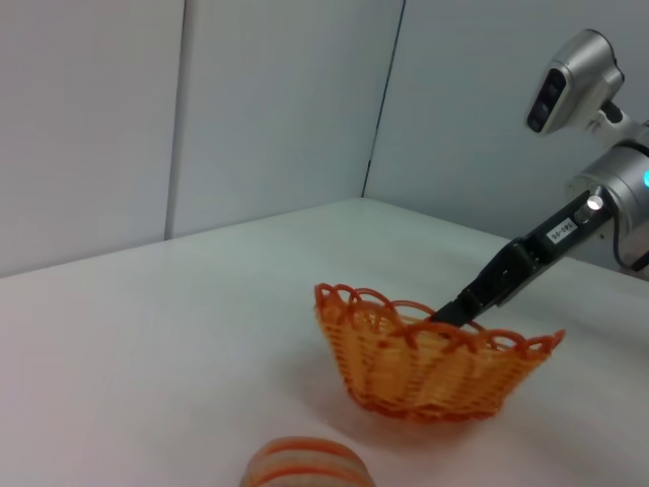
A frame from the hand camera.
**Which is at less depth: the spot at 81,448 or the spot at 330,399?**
spot at 81,448

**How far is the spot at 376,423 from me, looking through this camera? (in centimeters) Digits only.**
35.1

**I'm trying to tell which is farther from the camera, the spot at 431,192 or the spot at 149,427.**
spot at 431,192

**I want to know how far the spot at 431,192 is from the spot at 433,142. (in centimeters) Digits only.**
7.0

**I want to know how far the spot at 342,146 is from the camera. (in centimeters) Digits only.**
81.9

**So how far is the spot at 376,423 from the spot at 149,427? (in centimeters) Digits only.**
12.4

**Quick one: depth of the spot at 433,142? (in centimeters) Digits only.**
86.5

